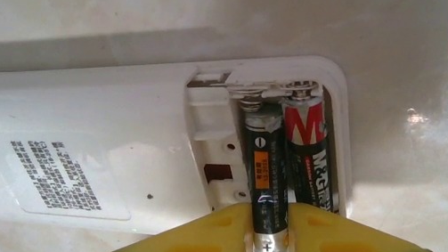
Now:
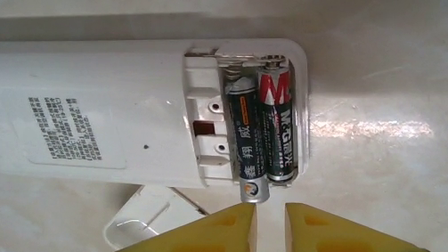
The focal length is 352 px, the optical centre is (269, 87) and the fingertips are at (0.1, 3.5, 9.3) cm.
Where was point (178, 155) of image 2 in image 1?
[189, 205]
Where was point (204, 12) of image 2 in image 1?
[193, 20]
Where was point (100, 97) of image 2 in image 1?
[89, 140]
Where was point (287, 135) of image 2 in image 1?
[322, 181]
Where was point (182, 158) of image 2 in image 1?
[193, 209]
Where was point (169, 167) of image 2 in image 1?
[183, 220]
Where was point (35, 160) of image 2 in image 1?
[29, 209]
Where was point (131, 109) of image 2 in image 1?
[127, 155]
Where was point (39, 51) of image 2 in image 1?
[12, 89]
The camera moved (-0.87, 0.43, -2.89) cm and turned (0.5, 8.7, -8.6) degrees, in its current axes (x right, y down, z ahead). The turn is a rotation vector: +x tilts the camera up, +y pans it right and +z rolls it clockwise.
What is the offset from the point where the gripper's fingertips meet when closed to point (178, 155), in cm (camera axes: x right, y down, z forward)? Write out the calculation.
In image 1: (189, 205)
Lens distortion: small
Corrected for the turn = (189, 205) rotated by (-0.5, -8.7, 8.6) degrees = (112, 196)
Parallax in x = 112 - 178 = -66 px
Pixels from centre = 112 - 269 = -157 px
Depth = (focal length · move right - pixels from centre · move ahead) / parallax = (352 · (-0.87) - (-157) · (-2.89)) / (-66) = (-306.24 - 453.73) / (-66) = -759.97 / (-66) = 11.5 cm
Right of the camera = (x - centre x) · depth / focal length = (178 - 269) · 11.5 / 352 = -3.0 cm
Down from the camera = (y - centre y) · depth / focal length = (155 - 87) · 11.5 / 352 = 2.2 cm
From the fingertips = (right, down, depth) - fingertips = (-3.0, 2.2, 11.5) - (0.1, 3.5, 9.3) = (-3.1, -1.3, 2.2) cm
Between the fingers? no
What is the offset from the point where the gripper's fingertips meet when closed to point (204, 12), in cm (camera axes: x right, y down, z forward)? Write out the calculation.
In image 1: (193, 20)
Lens distortion: small
Corrected for the turn = (193, 20) rotated by (-0.5, -8.7, 8.6) degrees = (146, 5)
Parallax in x = 146 - 204 = -58 px
Pixels from centre = 146 - 269 = -123 px
Depth = (focal length · move right - pixels from centre · move ahead) / parallax = (352 · (-0.87) - (-123) · (-2.89)) / (-58) = (-306.24 - 355.47) / (-58) = -661.71 / (-58) = 11.4 cm
Right of the camera = (x - centre x) · depth / focal length = (204 - 269) · 11.4 / 352 = -2.1 cm
Down from the camera = (y - centre y) · depth / focal length = (12 - 87) · 11.4 / 352 = -2.4 cm
From the fingertips = (right, down, depth) - fingertips = (-2.1, -2.4, 11.4) - (0.1, 3.5, 9.3) = (-2.2, -5.9, 2.1) cm
Between the fingers? no
